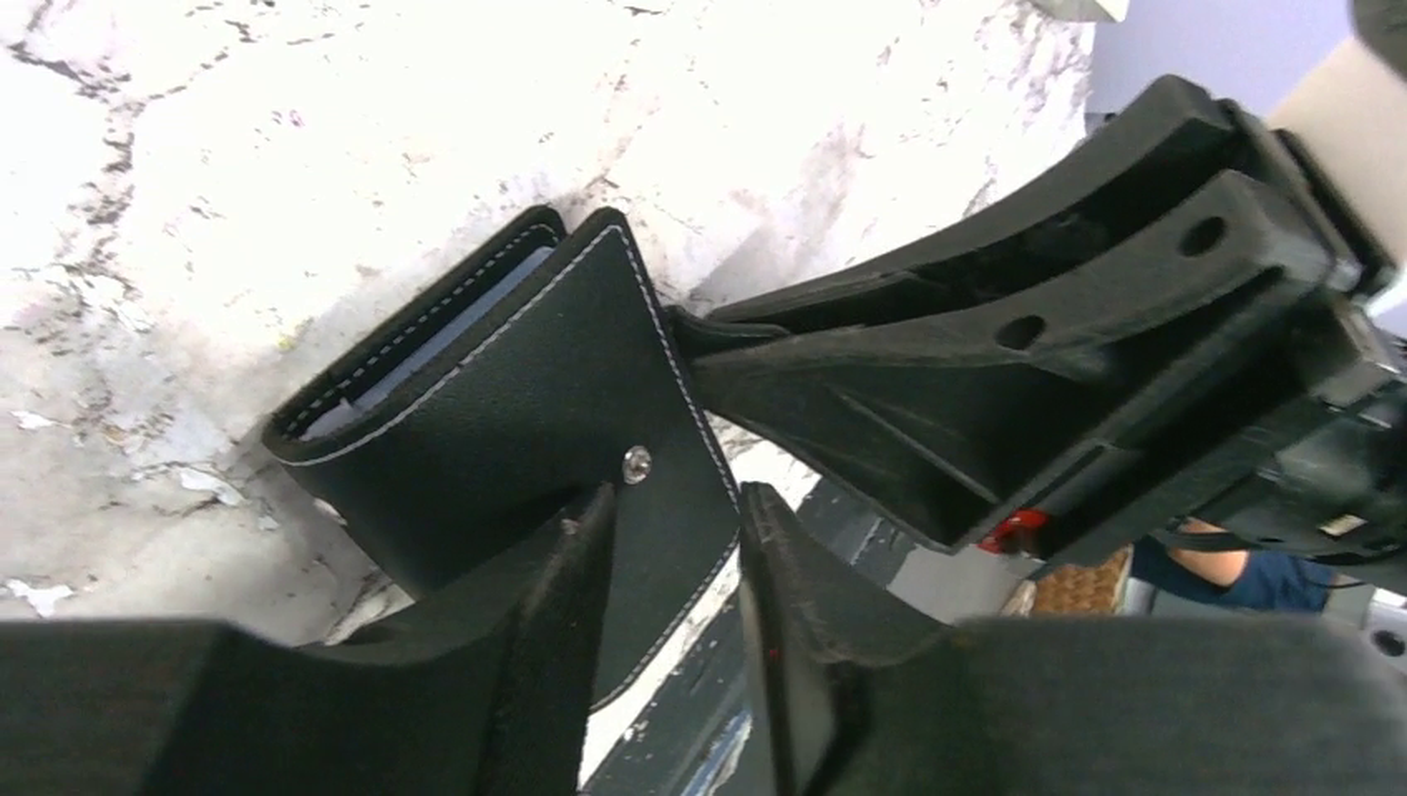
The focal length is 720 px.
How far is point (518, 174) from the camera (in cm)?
14.7
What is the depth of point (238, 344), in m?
0.112
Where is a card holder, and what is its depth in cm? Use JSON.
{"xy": [505, 402], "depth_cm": 13.0}
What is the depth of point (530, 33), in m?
0.141
